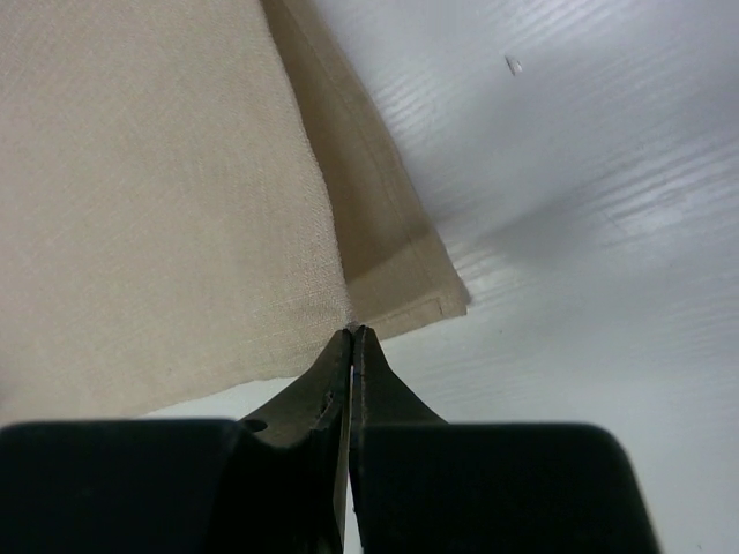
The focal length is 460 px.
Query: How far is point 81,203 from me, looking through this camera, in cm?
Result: Approx. 25 cm.
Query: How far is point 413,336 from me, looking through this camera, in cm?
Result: Approx. 21 cm.
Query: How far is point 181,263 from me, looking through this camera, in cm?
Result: Approx. 24 cm.
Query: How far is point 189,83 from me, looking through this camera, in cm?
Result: Approx. 19 cm.
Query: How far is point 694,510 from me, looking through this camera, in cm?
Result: Approx. 20 cm.
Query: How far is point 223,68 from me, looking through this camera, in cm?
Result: Approx. 19 cm.
